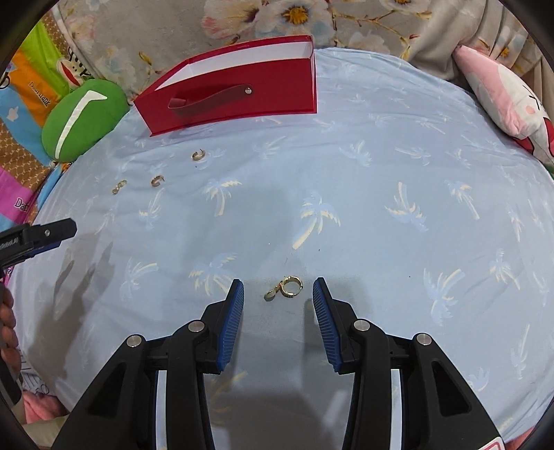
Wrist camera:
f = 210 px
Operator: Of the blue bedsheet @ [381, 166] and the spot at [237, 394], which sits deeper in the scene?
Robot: The blue bedsheet @ [381, 166]
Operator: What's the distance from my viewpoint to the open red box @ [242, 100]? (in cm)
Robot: 28.7 cm
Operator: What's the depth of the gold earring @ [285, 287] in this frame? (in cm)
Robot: 14.7 cm
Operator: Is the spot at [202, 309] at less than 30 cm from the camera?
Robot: Yep
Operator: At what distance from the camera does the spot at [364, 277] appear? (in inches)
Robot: 5.6 in
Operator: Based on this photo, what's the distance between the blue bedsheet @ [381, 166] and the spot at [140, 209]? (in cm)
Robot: 28.2 cm
